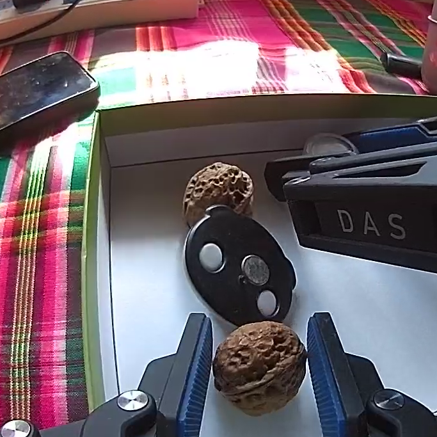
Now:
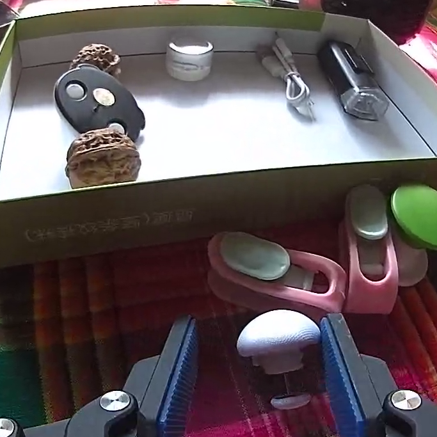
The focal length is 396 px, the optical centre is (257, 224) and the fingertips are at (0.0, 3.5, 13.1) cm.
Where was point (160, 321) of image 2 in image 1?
out of view
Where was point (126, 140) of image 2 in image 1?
[290, 341]
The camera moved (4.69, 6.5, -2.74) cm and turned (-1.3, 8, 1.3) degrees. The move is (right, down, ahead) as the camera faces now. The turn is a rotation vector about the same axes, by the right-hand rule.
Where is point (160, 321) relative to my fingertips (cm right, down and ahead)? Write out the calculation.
Match in image 1: out of view, so can't triangulate
Estimated depth: about 12.7 cm
Right of the camera = (x - centre x) * depth / focal length = (160 - 257) * 12.7 / 396 = -3.1 cm
Down from the camera = (y - centre y) * depth / focal length = (321 - 224) * 12.7 / 396 = 3.1 cm
Offset = (right, down, depth) - fingertips = (-3.1, 3.1, 12.7) - (0.0, 3.5, 13.1) = (-3.1, -0.4, -0.4) cm
Between the fingers? maybe
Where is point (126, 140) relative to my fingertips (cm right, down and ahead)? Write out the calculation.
Match in image 1: (290, 341)
Lens distortion: small
With the camera's turn undone = (290, 341) rotated by (1.3, -8, -1.3) degrees = (237, 331)
Shift in y = 331 - 140 = 191 px
Pixels from centre = 331 - 224 = 107 px
Depth = (focal length * move down - pixels from centre * move ahead) / shift = (396 * 6.5 - 107 * (-2.74)) / 191 = (2574 - (-293.18)) / 191 = 2867.18 / 191 = 15.0 cm
Right of the camera: about -5.3 cm
Down from the camera: about -3.4 cm
Offset = (right, down, depth) - fingertips = (-5.3, -3.4, 15.0) - (0.0, 3.5, 13.1) = (-5.3, -6.9, 1.9) cm
Between the fingers? no
